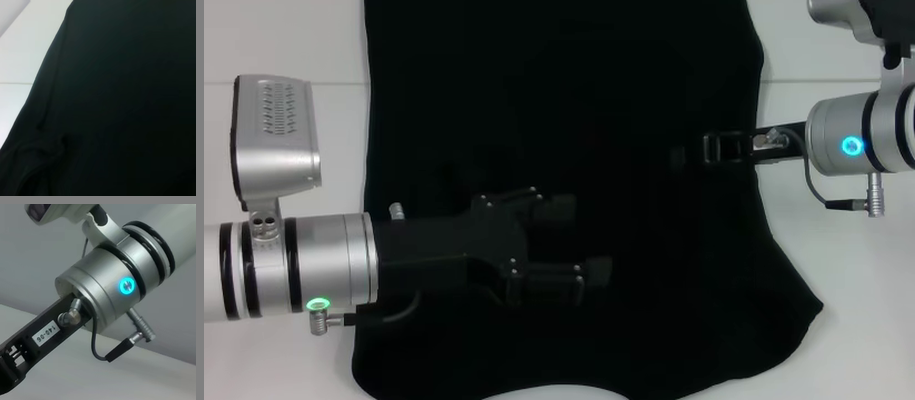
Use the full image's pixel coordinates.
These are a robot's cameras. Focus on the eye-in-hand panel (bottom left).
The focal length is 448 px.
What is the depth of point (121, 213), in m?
0.828
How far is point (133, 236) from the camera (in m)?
0.434
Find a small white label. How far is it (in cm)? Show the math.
Location: (46, 333)
Edges: (35, 342), (56, 325)
Apparent size = √((56 - 35)² + (342 - 325)²) = 27 px
True size ≈ 2.5 cm
Distance from the camera = focal length × true size / apparent size = 448 × 2.5 / 27 = 41.5 cm
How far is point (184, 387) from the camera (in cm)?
68.4
